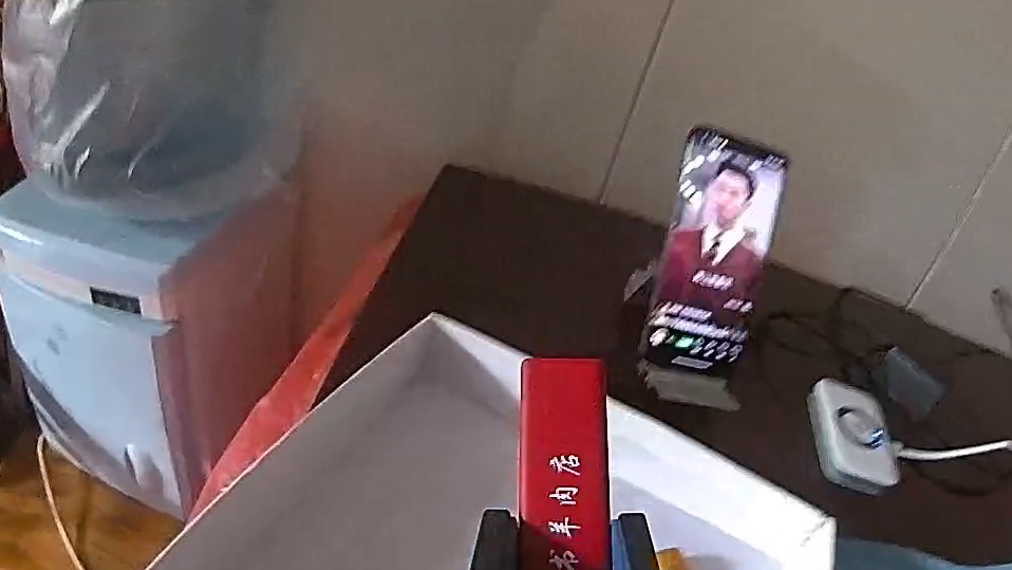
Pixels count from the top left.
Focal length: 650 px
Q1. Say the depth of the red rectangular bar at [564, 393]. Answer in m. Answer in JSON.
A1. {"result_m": 0.130}

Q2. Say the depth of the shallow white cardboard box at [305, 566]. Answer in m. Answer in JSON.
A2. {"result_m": 0.267}

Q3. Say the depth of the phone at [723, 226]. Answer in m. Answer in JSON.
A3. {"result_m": 0.411}

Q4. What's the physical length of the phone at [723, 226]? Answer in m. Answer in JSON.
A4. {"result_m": 0.160}

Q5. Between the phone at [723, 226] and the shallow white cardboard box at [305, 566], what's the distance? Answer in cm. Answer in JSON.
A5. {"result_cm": 32.2}

